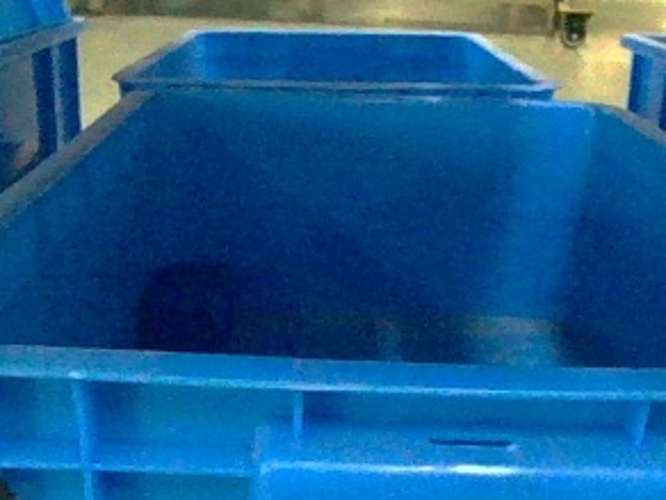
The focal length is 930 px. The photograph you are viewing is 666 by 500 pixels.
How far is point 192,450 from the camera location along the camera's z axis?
22.5 centimetres

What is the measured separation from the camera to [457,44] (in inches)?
40.64

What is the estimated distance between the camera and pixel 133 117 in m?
0.553

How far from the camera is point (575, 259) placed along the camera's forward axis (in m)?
0.631

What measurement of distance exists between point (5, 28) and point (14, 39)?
0.058 ft

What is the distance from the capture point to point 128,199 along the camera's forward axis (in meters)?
0.533

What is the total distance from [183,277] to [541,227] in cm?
24.6

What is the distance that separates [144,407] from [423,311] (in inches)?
17.77

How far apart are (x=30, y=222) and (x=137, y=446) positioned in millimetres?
156

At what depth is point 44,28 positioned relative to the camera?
917 mm

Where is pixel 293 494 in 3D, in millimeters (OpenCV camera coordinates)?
(-9, 57, 213)

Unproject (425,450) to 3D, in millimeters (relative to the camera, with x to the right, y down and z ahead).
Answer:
(22, 48, 216)

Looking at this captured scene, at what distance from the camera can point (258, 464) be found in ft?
0.698

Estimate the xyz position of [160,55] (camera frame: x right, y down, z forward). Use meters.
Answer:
(-0.150, -0.169, 0.819)

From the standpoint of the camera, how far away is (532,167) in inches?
24.63

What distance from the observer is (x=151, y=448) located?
22.5cm
